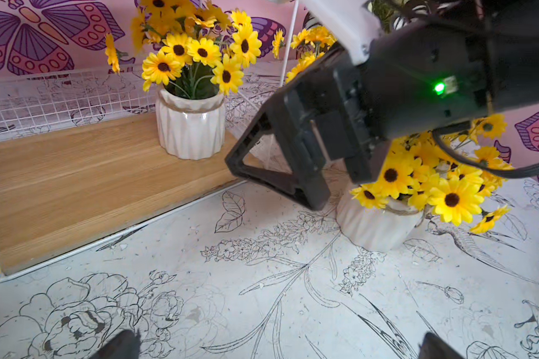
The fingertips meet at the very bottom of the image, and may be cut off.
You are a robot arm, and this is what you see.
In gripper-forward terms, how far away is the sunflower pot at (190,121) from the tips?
28 cm
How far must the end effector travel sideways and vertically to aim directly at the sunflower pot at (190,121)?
11 cm to the left; 0 cm up
